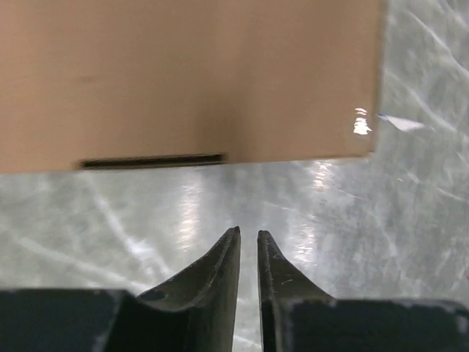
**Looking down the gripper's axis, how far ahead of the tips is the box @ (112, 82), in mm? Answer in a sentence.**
Projected onto the approach axis, the distance from the fingertips to the box @ (112, 82) comes to 29 mm.

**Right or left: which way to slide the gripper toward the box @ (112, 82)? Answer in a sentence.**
In this image, the box @ (112, 82) sits on the gripper's left.

